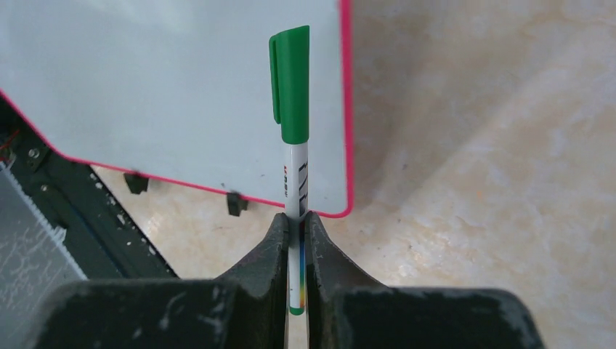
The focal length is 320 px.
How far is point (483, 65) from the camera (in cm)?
29.9
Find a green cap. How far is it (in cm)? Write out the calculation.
Location: (289, 43)
Opposite edges: (289, 30), (289, 143)
Apparent size = 143 − 30 = 113 px
Actual size ≈ 4.0 cm
Distance from the camera = focal length × actual size / apparent size = 320 × 4.0 / 113 = 11.3 cm
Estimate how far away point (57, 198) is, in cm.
46.5
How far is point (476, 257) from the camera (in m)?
0.31
